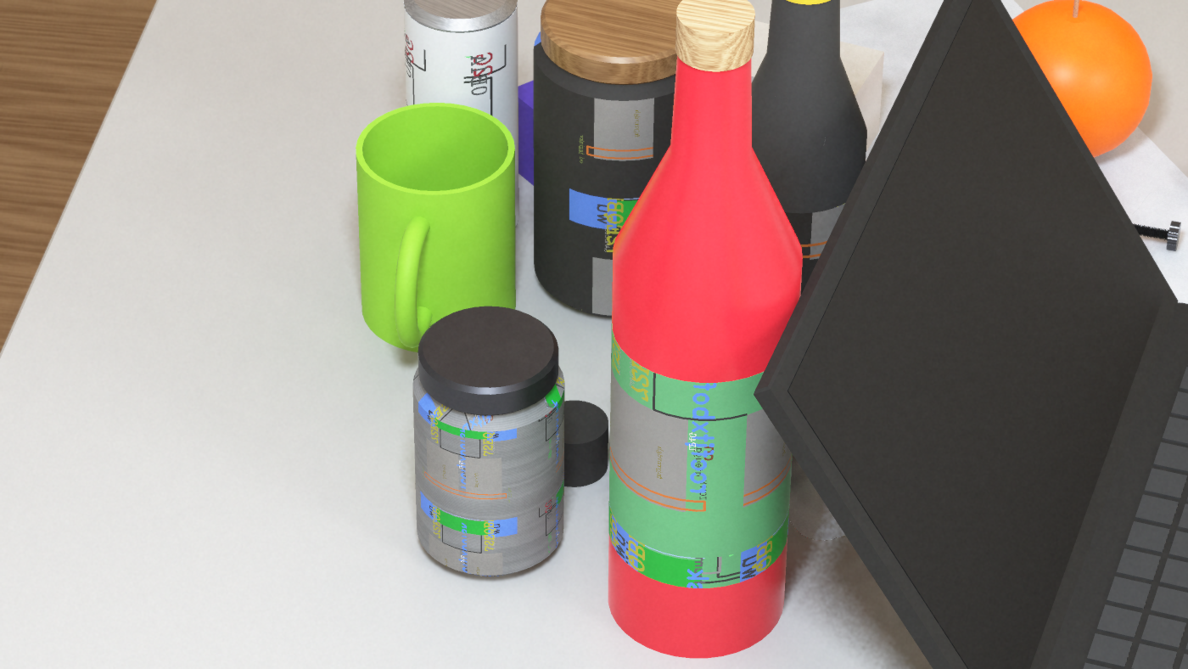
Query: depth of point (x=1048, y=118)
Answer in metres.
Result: 1.71 m
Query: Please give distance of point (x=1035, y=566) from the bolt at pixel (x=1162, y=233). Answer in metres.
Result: 0.29 m
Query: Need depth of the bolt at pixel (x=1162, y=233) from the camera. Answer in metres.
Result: 1.81 m
